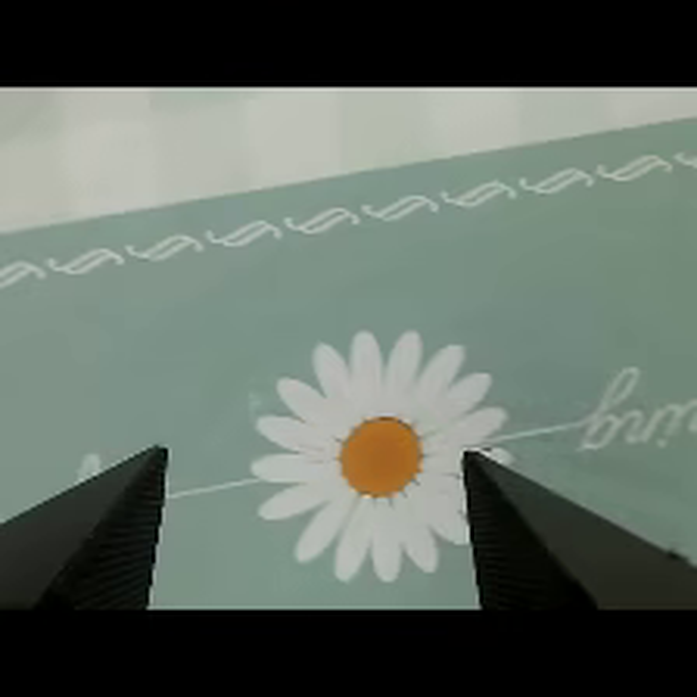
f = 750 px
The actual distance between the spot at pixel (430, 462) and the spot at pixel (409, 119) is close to 153 millimetres.
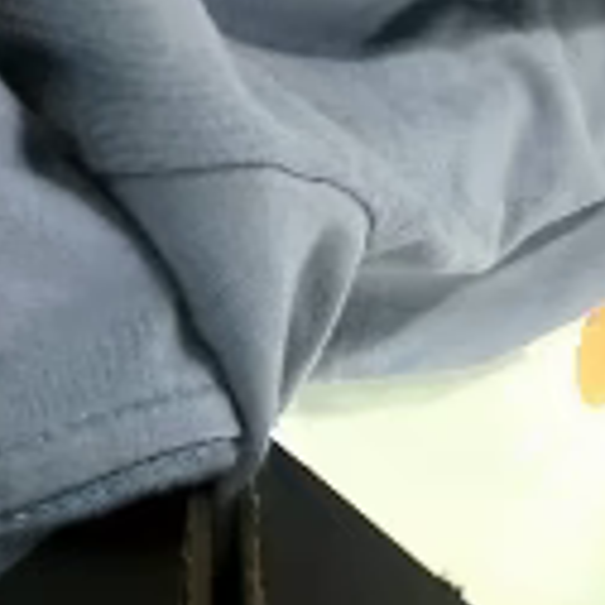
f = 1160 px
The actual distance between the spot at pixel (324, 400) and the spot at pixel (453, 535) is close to 78 millimetres.
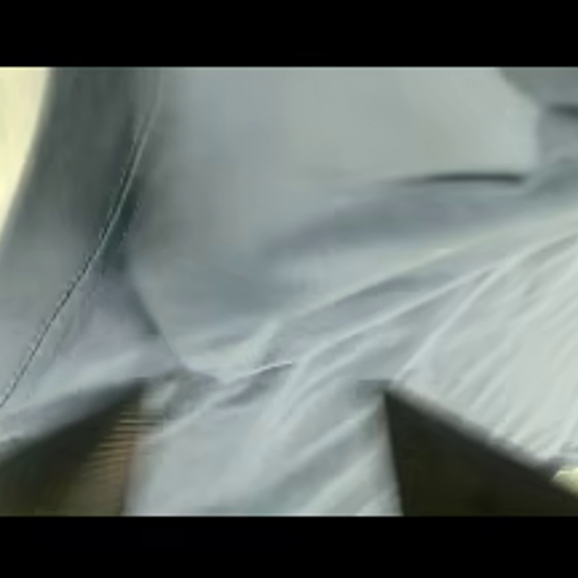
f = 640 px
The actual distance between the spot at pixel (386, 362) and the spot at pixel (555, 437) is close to 194 millimetres.
